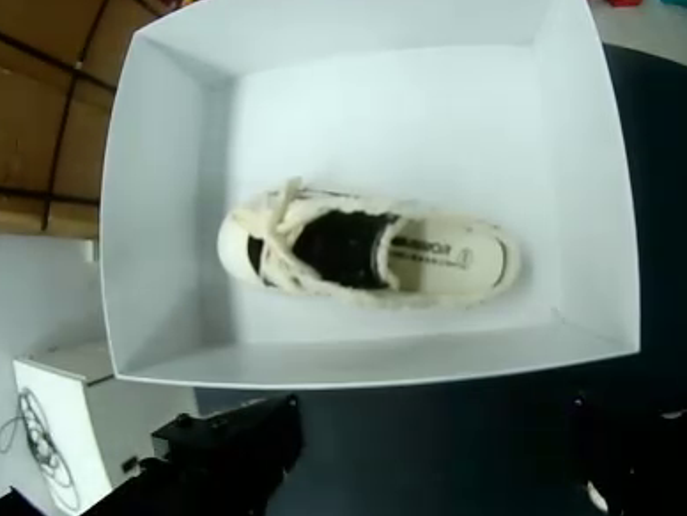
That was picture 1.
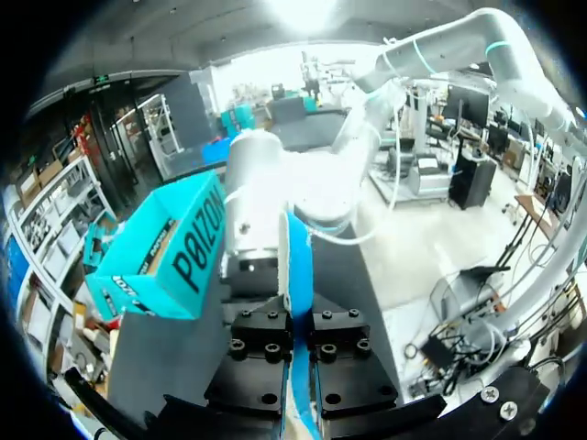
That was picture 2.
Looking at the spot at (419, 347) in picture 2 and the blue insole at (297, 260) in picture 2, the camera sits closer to the blue insole at (297, 260) in picture 2.
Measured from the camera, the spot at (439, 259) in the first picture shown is 0.305 metres away.
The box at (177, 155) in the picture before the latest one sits 0.351 metres from the camera.
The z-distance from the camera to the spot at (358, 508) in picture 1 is 0.346 metres.
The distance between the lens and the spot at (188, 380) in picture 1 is 0.245 metres.
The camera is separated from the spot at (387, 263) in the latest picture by 1.218 metres.
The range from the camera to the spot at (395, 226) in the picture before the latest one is 0.277 metres.
